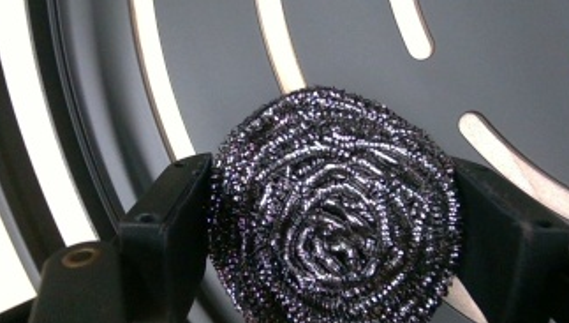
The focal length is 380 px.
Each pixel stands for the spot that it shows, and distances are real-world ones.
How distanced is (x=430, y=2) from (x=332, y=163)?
78mm

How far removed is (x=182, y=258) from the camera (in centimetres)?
7.1

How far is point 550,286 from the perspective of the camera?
6.5 cm

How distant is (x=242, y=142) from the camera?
2.91 inches

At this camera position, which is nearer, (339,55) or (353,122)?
(353,122)

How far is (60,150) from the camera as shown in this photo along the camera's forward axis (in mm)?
126

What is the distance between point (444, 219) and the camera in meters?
0.07

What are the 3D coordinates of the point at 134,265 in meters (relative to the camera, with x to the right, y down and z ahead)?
(-0.025, 0.018, 0.065)

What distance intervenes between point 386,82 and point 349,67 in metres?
0.01

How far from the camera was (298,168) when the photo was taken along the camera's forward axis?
0.07 metres

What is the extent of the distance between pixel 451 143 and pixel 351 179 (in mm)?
64

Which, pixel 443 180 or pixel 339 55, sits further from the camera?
pixel 339 55

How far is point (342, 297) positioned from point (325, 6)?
88 mm

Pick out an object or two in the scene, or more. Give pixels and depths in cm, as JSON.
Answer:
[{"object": "round coiled steel-wool scourer", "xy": [333, 221], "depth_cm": 6.7}]

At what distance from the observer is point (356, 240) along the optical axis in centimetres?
6.7

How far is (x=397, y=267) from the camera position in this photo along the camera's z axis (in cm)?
6.8

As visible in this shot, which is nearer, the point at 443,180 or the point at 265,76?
the point at 443,180

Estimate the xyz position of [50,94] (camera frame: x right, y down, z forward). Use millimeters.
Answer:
(-77, -22, 125)
